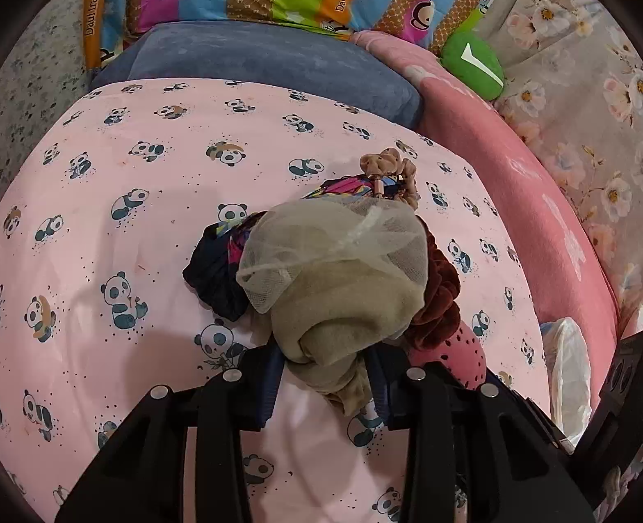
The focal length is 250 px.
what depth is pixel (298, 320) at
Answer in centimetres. 8.4
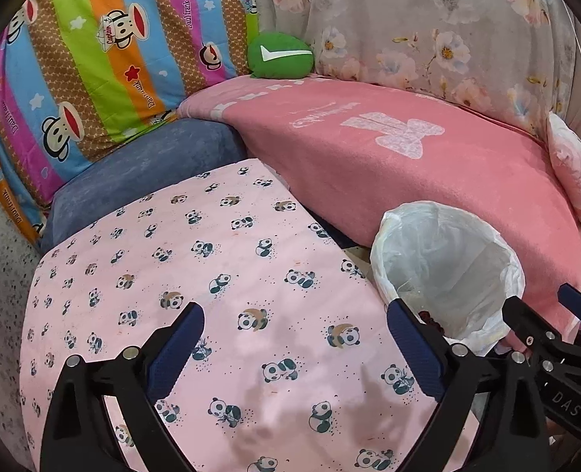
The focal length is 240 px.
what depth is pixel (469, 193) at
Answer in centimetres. 33.0
